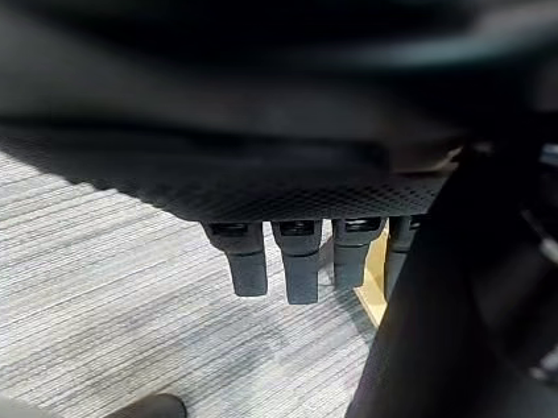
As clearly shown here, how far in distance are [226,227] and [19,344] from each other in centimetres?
51.9

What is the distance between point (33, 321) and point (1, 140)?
0.544 meters

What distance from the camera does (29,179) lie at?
55.9cm

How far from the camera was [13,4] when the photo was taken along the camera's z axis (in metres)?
0.051

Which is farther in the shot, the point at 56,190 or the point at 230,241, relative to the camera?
the point at 56,190

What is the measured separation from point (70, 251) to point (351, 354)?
42.4 centimetres

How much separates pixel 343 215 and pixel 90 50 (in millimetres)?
55

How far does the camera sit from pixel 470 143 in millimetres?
60

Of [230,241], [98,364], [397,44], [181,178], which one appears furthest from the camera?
[98,364]

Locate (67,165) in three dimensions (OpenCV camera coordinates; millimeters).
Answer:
(-34, -7, 71)

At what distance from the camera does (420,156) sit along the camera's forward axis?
6.3 centimetres

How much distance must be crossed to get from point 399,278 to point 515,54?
0.038 m

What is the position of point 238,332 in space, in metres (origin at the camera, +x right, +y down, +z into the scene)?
(-0.059, 0.180, 0.569)

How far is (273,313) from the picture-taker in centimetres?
58.9

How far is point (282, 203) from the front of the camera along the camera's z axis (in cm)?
8.5

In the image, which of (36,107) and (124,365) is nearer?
(36,107)

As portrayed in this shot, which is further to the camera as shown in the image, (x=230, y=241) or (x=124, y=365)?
(x=124, y=365)

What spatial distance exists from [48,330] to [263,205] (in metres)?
0.542

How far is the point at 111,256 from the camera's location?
1.826ft

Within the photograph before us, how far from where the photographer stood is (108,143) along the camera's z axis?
0.066 metres

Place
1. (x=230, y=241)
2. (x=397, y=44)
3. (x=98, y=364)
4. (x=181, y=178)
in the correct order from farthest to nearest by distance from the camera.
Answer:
1. (x=98, y=364)
2. (x=230, y=241)
3. (x=181, y=178)
4. (x=397, y=44)

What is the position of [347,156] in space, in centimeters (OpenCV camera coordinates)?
(1.1, -0.8, 6.3)

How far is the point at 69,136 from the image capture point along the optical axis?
6.5cm
